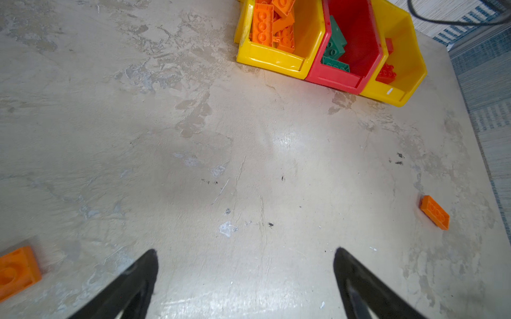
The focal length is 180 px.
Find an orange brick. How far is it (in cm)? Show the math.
Pixel: (430, 207)
Edge pixels: (422, 199), (448, 225)
Size in pixels = √((448 - 422)² + (225 - 199)²) = 37 px
Physical size ≈ 7.2 cm
Depth = focal length × physical size / size in pixels = 180 × 7.2 / 37 = 35.0 cm
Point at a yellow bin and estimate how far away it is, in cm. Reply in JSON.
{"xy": [394, 24], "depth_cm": 38.6}
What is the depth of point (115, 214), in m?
0.19
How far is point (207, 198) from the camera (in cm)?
22.8
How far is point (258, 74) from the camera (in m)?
0.30
